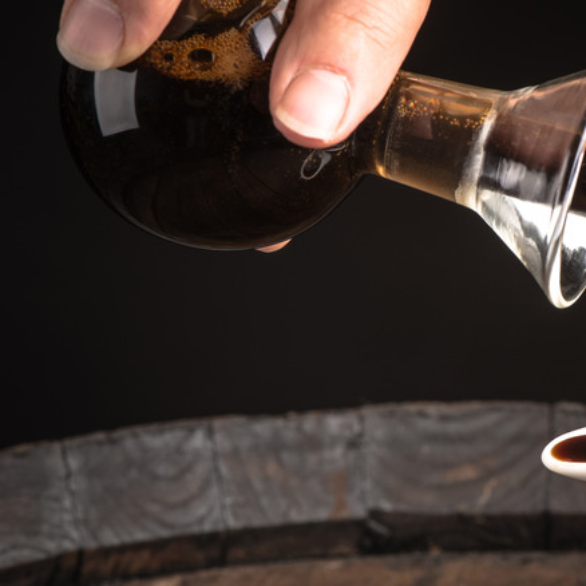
sensor-to-bottle neck distance (meters) ... 0.37
